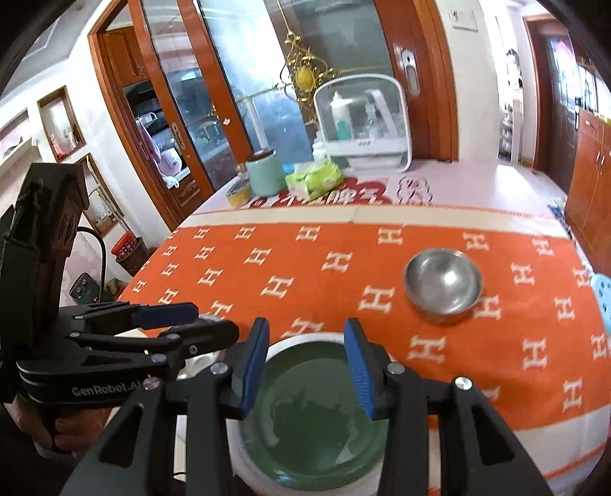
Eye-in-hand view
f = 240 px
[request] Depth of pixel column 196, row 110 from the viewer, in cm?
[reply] Somewhere near 89.1 cm.
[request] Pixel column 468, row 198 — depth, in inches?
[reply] 17.9 in, roughly.
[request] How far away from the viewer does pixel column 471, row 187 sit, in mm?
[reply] Estimated at 483 mm.
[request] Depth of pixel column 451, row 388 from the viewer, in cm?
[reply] Depth: 6.4 cm.
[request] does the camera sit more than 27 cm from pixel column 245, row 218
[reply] Yes.
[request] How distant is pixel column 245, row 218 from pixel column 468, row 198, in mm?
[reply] Around 593 mm.
